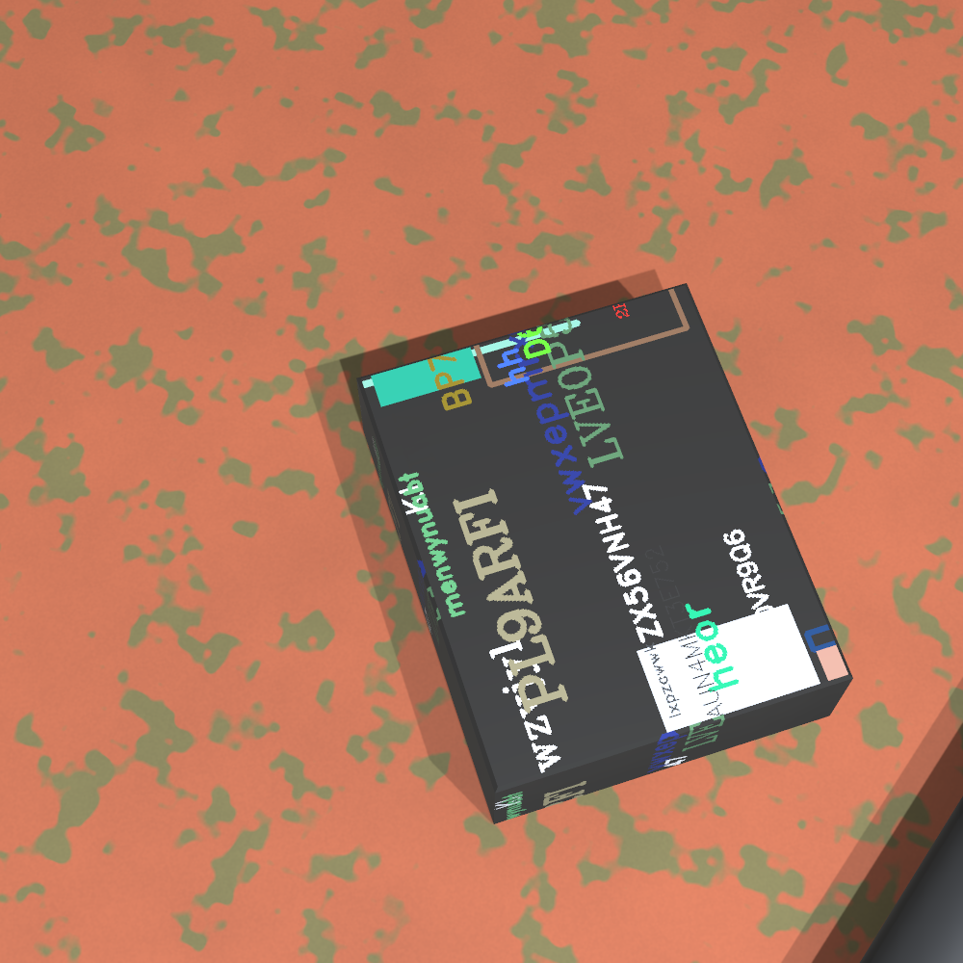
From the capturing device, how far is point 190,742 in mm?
376

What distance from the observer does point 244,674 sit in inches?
15.05

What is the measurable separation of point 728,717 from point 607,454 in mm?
58

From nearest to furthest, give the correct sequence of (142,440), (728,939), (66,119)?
(728,939)
(142,440)
(66,119)

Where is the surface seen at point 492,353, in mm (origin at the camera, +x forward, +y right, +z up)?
(381, 2, 26)

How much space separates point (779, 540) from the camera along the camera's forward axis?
36.5 cm

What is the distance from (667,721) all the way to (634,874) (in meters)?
0.036

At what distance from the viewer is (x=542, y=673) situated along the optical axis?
0.354m

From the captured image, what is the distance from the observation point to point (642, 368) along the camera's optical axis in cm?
38.0

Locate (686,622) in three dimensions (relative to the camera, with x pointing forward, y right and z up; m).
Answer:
(0.358, 0.039, -0.027)

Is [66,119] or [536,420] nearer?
[536,420]

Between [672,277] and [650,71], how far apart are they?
56 millimetres

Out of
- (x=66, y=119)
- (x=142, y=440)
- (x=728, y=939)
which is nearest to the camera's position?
(x=728, y=939)

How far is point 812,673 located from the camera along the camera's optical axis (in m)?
0.354

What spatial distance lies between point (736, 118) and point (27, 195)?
0.166 meters

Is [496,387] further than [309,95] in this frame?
No

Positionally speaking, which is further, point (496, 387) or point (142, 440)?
point (142, 440)

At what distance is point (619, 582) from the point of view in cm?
36.1

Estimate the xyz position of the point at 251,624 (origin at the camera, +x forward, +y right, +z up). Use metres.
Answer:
(0.387, -0.048, -0.030)

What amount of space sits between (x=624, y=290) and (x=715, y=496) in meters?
0.069

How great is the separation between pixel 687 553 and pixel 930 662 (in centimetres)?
6.1

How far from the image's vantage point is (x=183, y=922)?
1.189 feet

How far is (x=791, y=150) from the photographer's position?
1.420 ft
